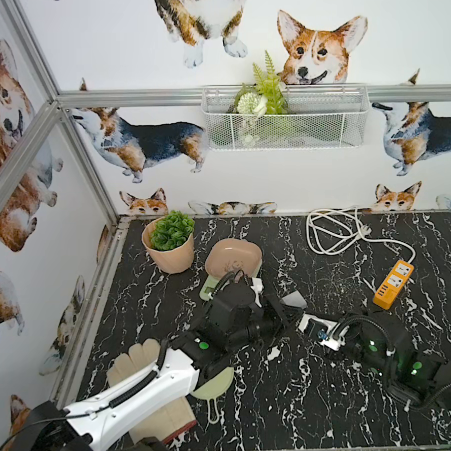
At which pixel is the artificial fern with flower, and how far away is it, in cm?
(262, 101), 83.2 cm
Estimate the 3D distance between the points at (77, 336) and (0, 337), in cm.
29.4
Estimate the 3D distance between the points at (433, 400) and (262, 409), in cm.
40.2
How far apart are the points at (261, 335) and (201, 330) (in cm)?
11.2
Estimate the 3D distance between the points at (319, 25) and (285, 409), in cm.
87.6
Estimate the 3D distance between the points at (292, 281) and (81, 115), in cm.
72.5
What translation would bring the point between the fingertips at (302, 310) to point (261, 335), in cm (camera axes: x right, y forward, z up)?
-8.3, -9.4, -3.0
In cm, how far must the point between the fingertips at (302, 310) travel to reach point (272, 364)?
21.7
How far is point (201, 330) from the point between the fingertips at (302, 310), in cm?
23.0
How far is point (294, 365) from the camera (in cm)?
91.5
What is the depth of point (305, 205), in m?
1.26
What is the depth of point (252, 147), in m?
0.93
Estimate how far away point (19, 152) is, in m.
0.79
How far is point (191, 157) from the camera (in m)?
1.11
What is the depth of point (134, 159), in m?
1.10
